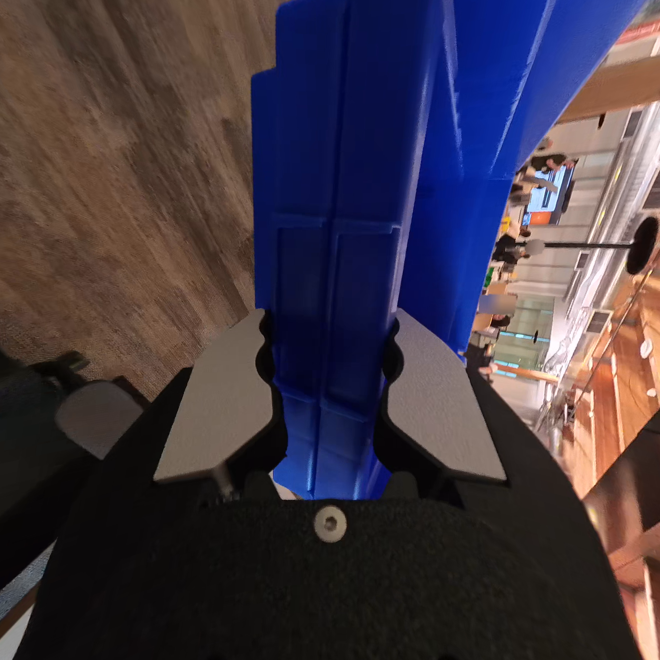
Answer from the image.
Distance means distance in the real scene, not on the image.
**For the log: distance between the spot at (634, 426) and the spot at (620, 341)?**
Approx. 172.6 cm.

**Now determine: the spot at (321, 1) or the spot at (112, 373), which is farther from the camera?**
The spot at (112, 373).

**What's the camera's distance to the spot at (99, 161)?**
Approx. 94.4 cm.

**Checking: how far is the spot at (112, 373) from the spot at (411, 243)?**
Approx. 125.1 cm.

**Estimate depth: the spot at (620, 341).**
Approx. 499.6 cm.

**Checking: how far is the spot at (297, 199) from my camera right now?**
Approx. 10.5 cm.

